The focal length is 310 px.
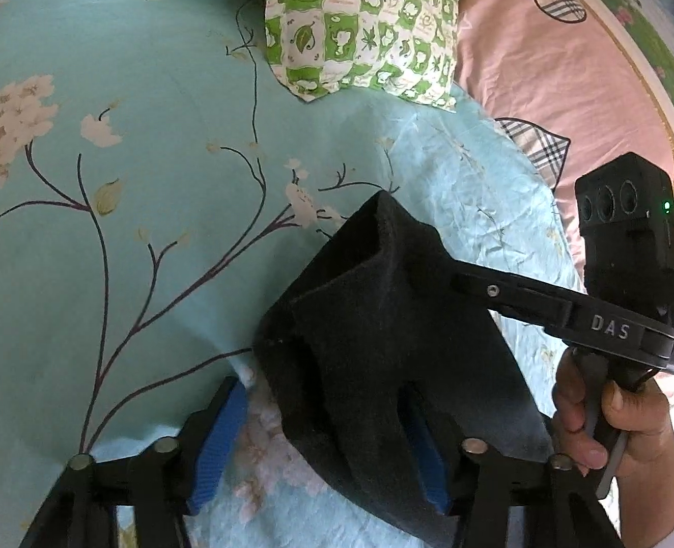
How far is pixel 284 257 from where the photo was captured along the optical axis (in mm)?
146

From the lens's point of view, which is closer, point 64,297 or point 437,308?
point 64,297

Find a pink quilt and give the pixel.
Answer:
(558, 88)

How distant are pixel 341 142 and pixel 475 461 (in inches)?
8.71

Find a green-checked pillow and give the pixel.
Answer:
(365, 27)

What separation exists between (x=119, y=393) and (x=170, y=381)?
19mm

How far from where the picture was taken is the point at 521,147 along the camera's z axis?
484mm

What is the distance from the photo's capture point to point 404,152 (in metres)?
0.28

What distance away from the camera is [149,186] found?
4.58 inches

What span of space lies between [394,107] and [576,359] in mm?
313

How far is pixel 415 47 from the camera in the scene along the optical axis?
0.971 ft

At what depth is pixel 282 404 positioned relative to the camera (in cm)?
11.3

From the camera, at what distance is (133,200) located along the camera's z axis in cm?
10.9

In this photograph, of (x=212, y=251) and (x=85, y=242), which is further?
(x=212, y=251)

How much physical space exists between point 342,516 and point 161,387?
0.305 ft

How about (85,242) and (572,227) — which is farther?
(572,227)

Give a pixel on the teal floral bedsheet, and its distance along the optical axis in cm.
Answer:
(125, 190), 10.8 cm

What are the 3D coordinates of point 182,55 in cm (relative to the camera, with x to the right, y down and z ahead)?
(-10.3, -15.5, 15.8)

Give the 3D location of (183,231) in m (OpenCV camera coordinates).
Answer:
(-0.064, -0.019, 0.119)

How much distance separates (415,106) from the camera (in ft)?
1.22
